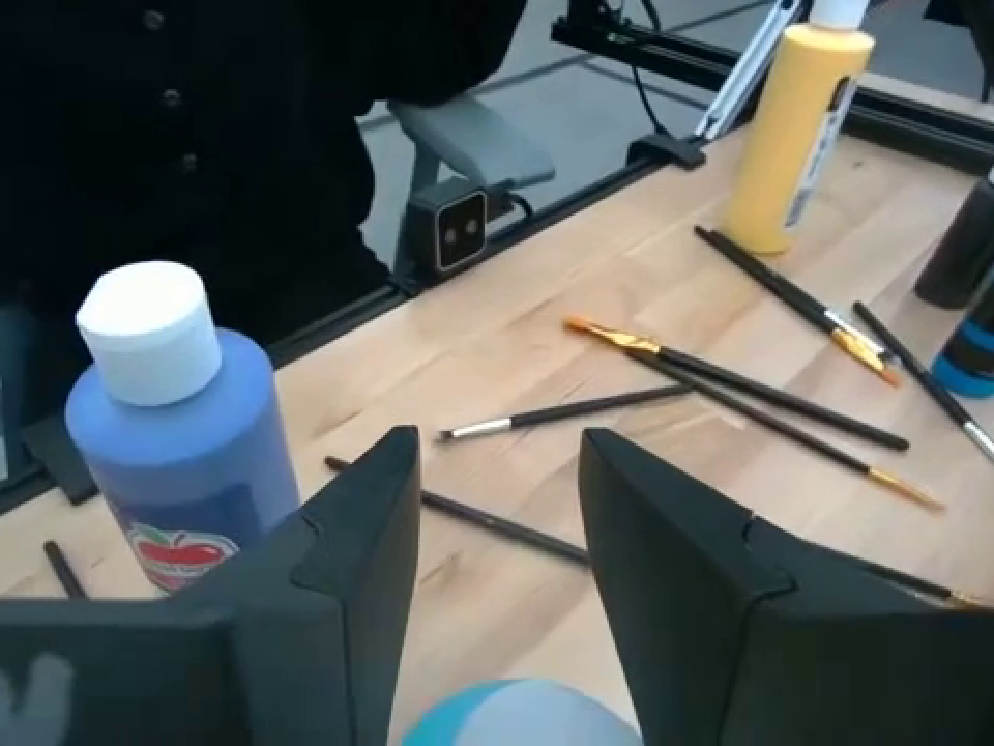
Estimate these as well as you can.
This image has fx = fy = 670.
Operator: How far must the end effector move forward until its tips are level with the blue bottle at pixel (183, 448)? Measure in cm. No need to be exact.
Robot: 4 cm.
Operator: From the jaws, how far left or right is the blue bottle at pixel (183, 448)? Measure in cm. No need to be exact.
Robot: Left: 7 cm.
